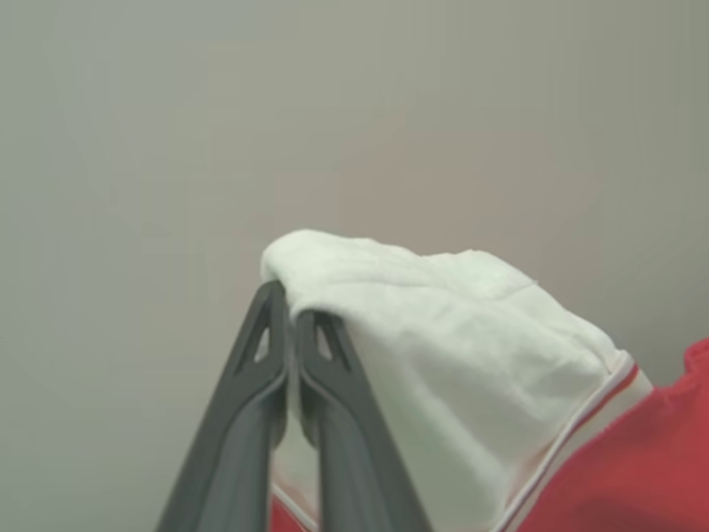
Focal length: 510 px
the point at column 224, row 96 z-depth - 12 in
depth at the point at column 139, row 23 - 11 in
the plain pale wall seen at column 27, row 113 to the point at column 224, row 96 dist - 5 in
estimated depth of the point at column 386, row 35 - 13 in
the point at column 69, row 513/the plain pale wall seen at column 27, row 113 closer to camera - The plain pale wall seen at column 27, row 113
